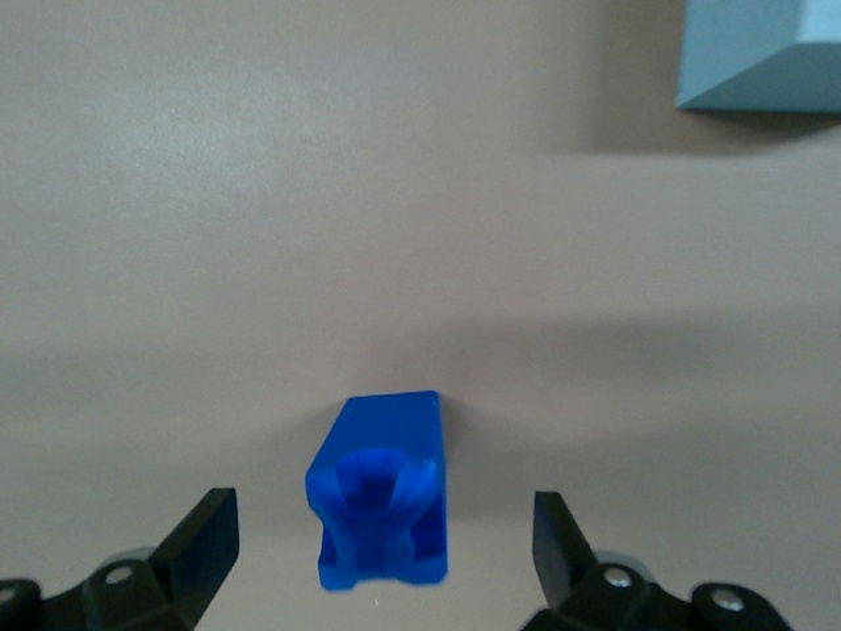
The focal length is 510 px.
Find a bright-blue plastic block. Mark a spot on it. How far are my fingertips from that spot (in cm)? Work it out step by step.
Where the fingertips would meet: at (394, 490), depth ~ 15.5 cm
Bright-blue plastic block: at (375, 476), depth ~ 17.8 cm
Forward = object depth - fingertip depth = 17.8 - 15.5 = 2.3 cm
Right of the fingertips ~ -0.8 cm
Down from the fingertips ~ 0.3 cm
Straight-line distance = sqrt(forward**2 + right**2 + down**2) = sqrt(2.3**2 + (-0.8)**2 + 0.3**2) = 2.5 cm
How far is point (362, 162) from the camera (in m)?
0.23
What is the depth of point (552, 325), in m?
0.24
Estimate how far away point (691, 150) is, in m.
0.22
